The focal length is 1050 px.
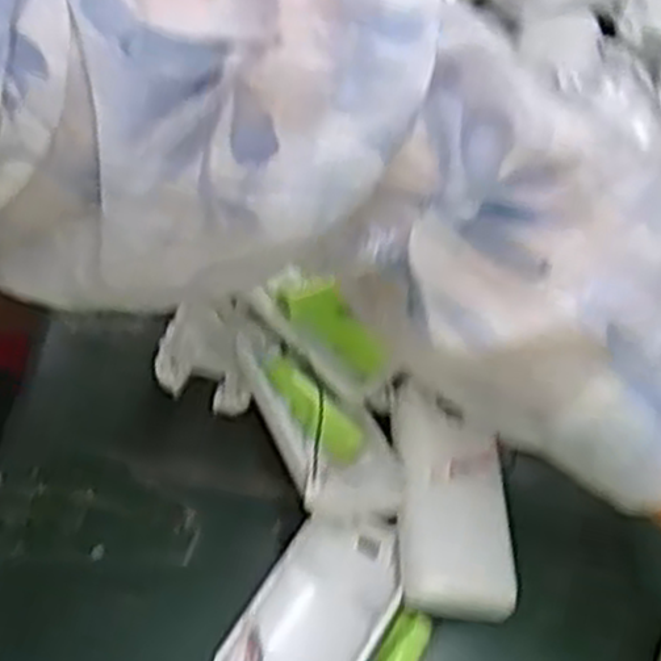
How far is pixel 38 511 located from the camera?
1.363ft

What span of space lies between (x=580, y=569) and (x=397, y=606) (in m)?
0.079

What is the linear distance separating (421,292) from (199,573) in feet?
0.530

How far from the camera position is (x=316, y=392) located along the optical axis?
42.1 centimetres

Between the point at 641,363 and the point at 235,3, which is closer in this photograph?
the point at 235,3

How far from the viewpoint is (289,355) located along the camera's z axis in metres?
0.430

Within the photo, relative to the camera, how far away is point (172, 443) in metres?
0.432

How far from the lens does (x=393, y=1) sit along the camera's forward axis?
0.962 ft

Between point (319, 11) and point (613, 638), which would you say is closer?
point (319, 11)

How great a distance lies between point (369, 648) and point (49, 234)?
0.612ft

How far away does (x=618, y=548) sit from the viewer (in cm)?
42.7

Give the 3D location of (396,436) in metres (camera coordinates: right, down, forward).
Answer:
(0.026, 0.042, 0.417)

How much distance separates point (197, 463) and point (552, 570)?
14.7cm

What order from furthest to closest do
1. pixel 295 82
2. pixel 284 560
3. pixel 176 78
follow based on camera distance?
pixel 284 560, pixel 295 82, pixel 176 78

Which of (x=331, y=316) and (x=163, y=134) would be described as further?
(x=331, y=316)

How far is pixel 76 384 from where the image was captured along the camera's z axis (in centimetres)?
44.5

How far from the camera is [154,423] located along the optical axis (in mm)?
435

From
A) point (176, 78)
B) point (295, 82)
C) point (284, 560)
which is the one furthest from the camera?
point (284, 560)

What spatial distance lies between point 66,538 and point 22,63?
0.753 feet

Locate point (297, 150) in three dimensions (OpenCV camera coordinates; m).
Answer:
(-0.009, -0.048, 0.283)

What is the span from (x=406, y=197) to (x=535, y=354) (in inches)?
2.30

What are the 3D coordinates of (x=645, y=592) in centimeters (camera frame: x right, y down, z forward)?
(12.5, 10.3, 41.2)

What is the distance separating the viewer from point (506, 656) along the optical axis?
15.47 inches
